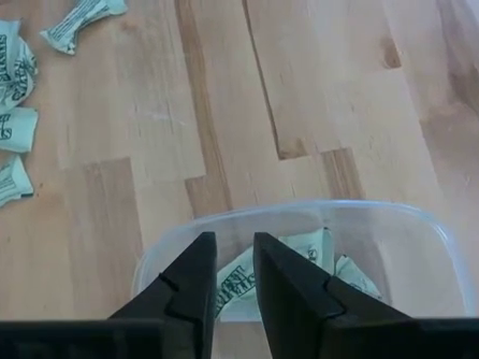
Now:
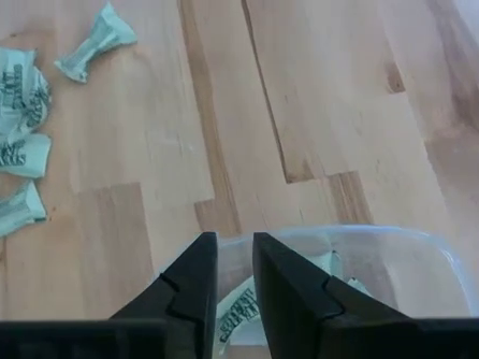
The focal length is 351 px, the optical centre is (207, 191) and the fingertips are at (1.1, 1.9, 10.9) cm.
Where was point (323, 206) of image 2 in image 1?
[315, 182]
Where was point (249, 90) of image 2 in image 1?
[243, 66]
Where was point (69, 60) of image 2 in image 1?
[56, 31]
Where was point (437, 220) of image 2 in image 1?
[429, 196]
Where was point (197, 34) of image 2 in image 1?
[188, 5]
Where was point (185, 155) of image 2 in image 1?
[176, 130]
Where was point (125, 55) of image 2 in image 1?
[115, 27]
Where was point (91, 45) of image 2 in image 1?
[79, 15]
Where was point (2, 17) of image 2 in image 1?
out of view
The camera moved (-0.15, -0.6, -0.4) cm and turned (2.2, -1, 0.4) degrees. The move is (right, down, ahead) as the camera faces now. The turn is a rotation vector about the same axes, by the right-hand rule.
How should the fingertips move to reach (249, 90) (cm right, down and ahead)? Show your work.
Same point in image 1: (243, 66)
Lens distortion: small, but there's too little parallax to triangulate reliably
Depth ≈ 22.4 cm
Right of the camera = (x - centre x) · depth / focal length = (249 - 207) · 22.4 / 351 = 2.7 cm
Down from the camera = (y - centre y) · depth / focal length = (90 - 191) · 22.4 / 351 = -6.4 cm
Offset = (right, down, depth) - fingertips = (2.7, -6.4, 22.4) - (1.1, 1.9, 10.9) = (1.6, -8.3, 11.5) cm
Would the fingertips close on that exact spot? no
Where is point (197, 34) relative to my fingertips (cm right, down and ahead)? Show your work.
Same point in image 1: (188, 5)
Lens distortion: small
With the camera's turn undone = (188, 5) rotated by (-2.2, 1, -0.4) degrees = (193, 22)
Parallax in y = 22 - 34 = -12 px
Pixels from centre = 22 - 191 = -169 px
Depth = (focal length · move down - pixels from centre · move ahead) / parallax = (351 · (-0.6) - (-169) · (-0.4)) / (-12) = (-210.6 - 67.6) / (-12) = -278.2 / (-12) = 23.2 cm
Right of the camera = (x - centre x) · depth / focal length = (197 - 207) · 23.2 / 351 = -0.7 cm
Down from the camera = (y - centre y) · depth / focal length = (34 - 191) · 23.2 / 351 = -10.4 cm
Offset = (right, down, depth) - fingertips = (-0.7, -10.4, 23.2) - (1.1, 1.9, 10.9) = (-1.8, -12.3, 12.3) cm
Would the fingertips close on that exact spot? no
